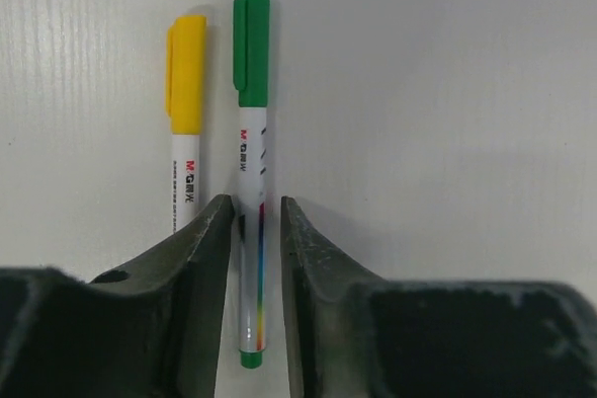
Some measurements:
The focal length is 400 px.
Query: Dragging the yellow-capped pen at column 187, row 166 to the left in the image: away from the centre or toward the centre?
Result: Away from the centre.
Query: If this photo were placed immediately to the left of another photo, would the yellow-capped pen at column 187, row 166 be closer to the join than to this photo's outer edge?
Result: No.
